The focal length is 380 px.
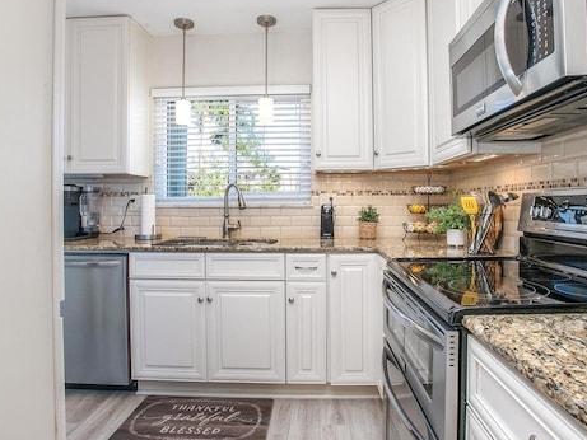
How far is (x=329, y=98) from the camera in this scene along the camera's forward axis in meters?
2.52

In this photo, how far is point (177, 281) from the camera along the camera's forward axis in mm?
2337

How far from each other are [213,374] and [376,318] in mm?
1040

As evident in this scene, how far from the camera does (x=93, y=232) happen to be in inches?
113

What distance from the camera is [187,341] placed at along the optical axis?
234cm

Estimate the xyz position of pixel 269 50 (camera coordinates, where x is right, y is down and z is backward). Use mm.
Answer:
(-181, -1302, -2876)

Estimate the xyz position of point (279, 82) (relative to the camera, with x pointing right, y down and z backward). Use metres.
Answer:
(-0.10, -1.06, -2.88)

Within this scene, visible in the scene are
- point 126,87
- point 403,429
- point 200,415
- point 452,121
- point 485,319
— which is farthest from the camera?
point 126,87

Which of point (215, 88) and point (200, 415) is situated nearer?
point (200, 415)

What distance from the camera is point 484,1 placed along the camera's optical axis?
1.27 m

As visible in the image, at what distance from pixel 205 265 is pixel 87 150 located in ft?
3.98

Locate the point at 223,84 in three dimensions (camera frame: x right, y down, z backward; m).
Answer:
(-0.54, -1.05, -2.92)

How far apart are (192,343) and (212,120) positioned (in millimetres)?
1640

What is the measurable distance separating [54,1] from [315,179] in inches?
83.9

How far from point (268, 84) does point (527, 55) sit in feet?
7.03

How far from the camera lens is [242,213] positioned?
288 centimetres

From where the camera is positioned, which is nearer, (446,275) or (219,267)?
(446,275)

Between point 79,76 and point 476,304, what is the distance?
2837mm

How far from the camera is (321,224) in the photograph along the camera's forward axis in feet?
8.91

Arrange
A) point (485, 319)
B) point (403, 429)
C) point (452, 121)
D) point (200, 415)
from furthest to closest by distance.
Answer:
1. point (200, 415)
2. point (452, 121)
3. point (403, 429)
4. point (485, 319)

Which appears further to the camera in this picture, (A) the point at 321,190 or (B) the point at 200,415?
(A) the point at 321,190

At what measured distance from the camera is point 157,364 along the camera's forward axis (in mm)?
2357

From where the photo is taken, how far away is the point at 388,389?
4.70 ft
